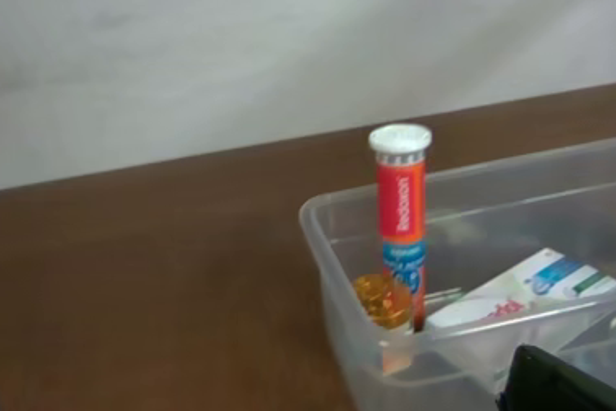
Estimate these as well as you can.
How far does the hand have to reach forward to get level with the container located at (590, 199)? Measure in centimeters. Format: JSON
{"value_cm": 26.0}

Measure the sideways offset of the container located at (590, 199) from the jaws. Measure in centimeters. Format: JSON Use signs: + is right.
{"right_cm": 23.8}

